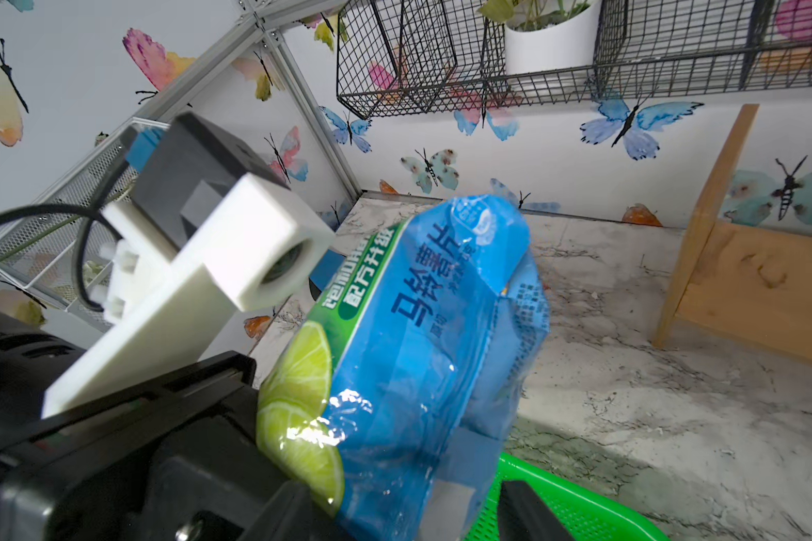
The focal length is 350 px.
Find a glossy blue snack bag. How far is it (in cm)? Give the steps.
Position in the image: (394, 383)
Edges: (329, 512), (520, 214)
Span in the image = √((520 − 329)² + (512 − 214)²) = 354 px
Actual span ≈ 10.2 cm
Depth = focal length × actual span ÷ span in the image = 350 × 10.2 ÷ 354 = 10.1 cm
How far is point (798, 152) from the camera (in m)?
0.417
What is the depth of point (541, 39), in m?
0.329
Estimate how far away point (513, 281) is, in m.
0.121
